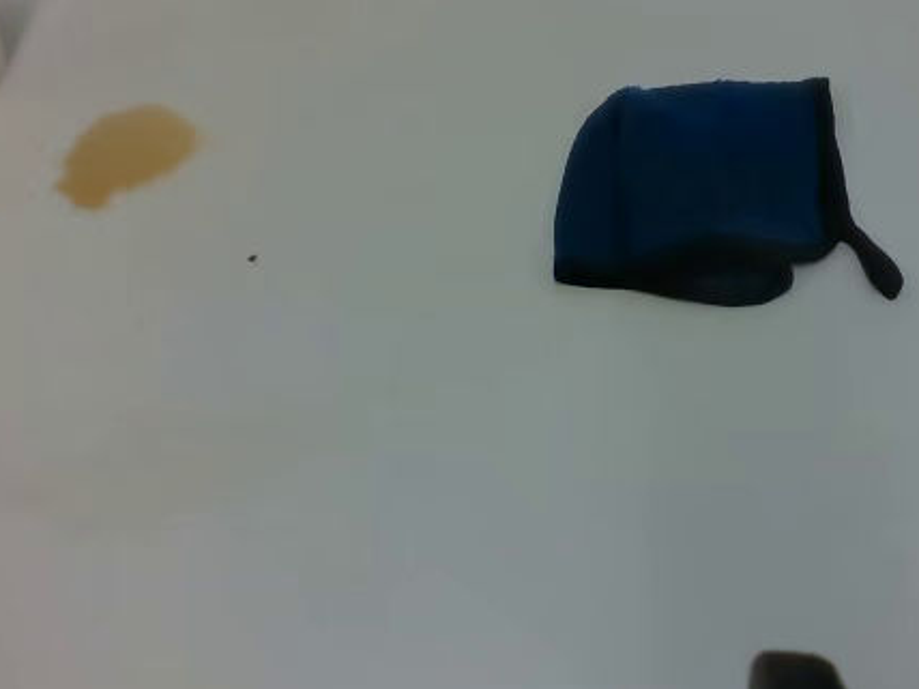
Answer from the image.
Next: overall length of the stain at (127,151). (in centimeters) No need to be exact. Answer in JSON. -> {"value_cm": 7}
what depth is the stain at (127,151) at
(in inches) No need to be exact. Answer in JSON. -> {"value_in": 25}
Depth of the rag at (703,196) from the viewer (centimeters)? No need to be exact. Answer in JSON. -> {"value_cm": 60}
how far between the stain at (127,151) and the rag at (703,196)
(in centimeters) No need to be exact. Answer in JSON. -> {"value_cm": 28}
